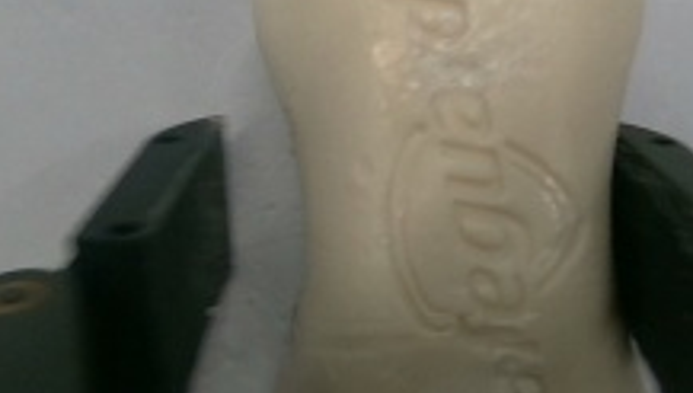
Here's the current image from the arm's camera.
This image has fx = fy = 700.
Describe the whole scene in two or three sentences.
A cream-coloured bar that looks like soap, with a narrowed middle and raised lettering, lies on a pale grey surface. Dark gripper jaws are on either side of it, and the bar extends past the top and bottom of the view.
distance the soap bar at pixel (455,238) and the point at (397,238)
approx. 0.6 centimeters
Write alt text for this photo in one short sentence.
A cream, soap-like bar with embossed lettering between two dark gripper jaws.
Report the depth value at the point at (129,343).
approx. 7.3 centimeters
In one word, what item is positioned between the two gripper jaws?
Soap
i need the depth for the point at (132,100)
approx. 11.2 centimeters
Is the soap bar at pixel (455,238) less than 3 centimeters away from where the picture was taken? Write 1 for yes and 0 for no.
0
